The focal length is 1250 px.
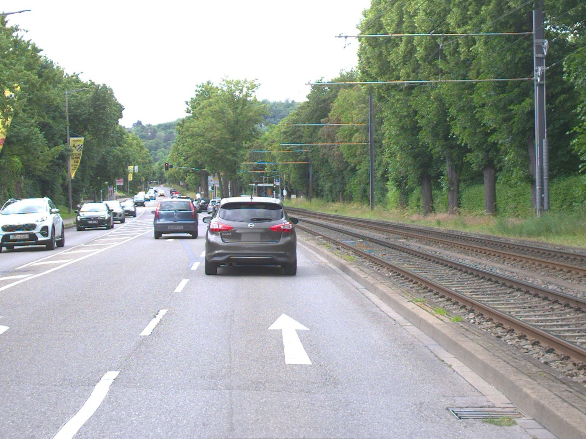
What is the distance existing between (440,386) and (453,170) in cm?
6335

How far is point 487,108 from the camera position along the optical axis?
5808 cm

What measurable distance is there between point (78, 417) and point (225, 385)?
1.70m

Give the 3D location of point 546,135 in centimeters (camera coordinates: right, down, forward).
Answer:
(1016, -334, 5035)

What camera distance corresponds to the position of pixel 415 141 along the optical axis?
2889 inches

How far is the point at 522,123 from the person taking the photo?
49.8m

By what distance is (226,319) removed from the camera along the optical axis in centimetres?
1576

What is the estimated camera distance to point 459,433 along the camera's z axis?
827 centimetres

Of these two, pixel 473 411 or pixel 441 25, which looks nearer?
pixel 473 411

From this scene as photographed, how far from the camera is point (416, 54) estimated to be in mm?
65809

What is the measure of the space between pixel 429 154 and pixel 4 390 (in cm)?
6488

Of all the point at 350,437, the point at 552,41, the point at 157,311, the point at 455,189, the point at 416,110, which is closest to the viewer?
the point at 350,437

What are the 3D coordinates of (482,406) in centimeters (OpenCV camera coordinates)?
(141, 138, 936)

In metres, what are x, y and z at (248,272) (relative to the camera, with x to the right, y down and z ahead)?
(-0.90, 1.06, 25.22)

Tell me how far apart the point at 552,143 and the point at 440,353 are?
3597cm

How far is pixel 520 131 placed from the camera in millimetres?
50237

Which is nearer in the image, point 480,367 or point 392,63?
point 480,367

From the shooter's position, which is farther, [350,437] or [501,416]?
[501,416]

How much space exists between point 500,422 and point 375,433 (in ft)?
3.30

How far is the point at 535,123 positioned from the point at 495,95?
2174 mm

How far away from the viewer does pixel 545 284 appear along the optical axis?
2316 cm

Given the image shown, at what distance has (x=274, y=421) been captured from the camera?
8.58 meters

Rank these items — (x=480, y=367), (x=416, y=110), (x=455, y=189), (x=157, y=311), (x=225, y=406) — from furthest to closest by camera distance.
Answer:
(x=416, y=110) → (x=455, y=189) → (x=157, y=311) → (x=480, y=367) → (x=225, y=406)
